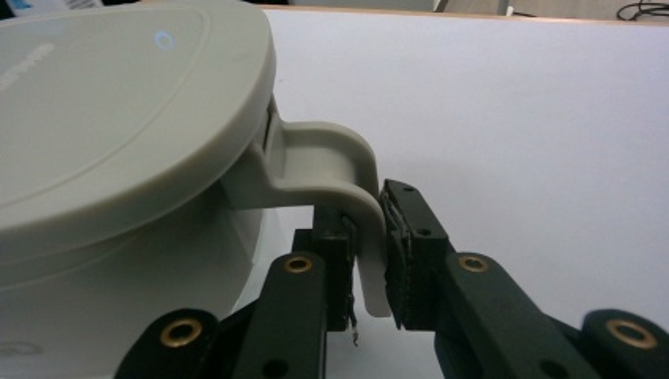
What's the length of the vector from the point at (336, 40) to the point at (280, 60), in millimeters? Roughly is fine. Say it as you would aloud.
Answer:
Fifty-seven millimetres
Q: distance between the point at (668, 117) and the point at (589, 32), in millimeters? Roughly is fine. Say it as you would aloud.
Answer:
One hundred six millimetres
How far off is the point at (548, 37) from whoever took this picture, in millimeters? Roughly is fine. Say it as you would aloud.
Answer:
Two hundred seventy-two millimetres
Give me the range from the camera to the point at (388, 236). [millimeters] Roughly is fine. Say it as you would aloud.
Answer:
Eighty-eight millimetres
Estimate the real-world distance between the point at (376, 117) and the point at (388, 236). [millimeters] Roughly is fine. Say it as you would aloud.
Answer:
One hundred sixty-eight millimetres
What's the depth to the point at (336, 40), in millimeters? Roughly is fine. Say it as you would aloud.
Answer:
Three hundred twenty-two millimetres
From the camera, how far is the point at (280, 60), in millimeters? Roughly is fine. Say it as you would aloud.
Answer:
Three hundred thirteen millimetres
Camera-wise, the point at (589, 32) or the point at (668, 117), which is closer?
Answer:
The point at (668, 117)
